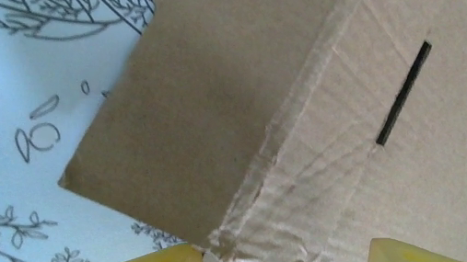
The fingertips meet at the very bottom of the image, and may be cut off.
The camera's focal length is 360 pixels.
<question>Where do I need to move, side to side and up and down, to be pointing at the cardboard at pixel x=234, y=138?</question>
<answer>1.3 cm to the left / 3.1 cm up</answer>
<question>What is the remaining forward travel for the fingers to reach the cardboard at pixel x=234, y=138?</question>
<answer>0.9 cm</answer>
